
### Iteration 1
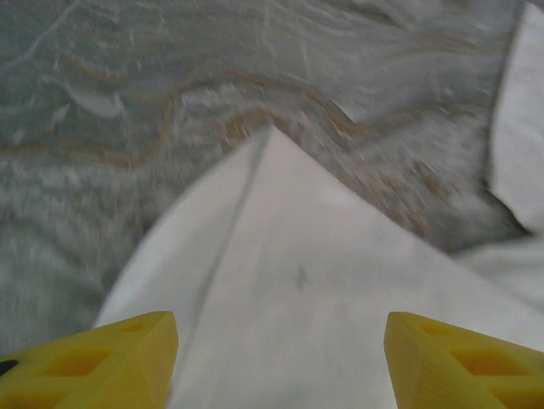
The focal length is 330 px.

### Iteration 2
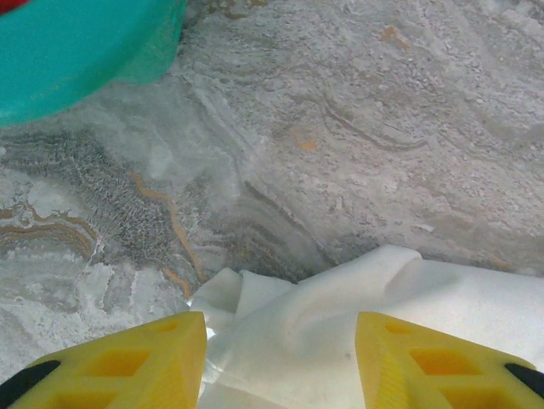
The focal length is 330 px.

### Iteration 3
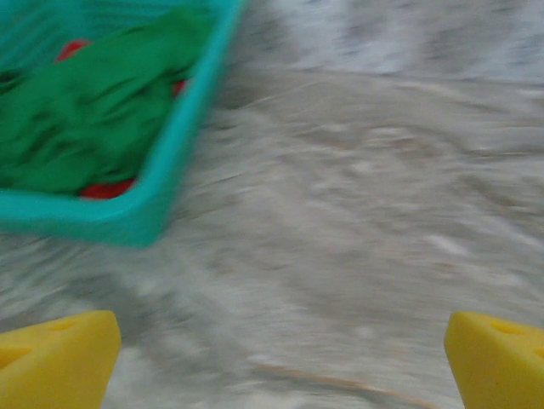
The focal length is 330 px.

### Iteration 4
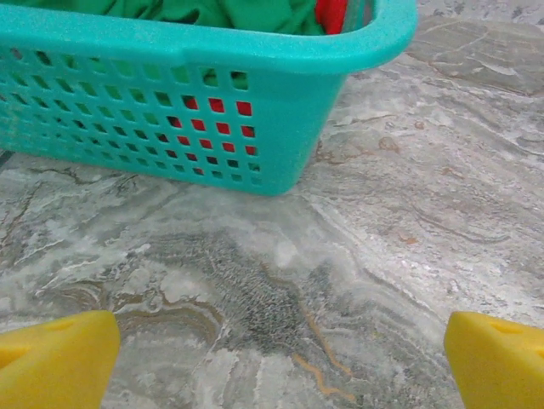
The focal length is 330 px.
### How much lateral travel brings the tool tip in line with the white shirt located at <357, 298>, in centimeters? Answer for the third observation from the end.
right by 3.2

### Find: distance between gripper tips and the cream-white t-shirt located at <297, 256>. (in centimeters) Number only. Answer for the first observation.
11.9

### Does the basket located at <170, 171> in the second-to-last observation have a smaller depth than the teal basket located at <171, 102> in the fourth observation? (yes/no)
no

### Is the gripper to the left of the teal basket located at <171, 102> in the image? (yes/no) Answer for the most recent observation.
no

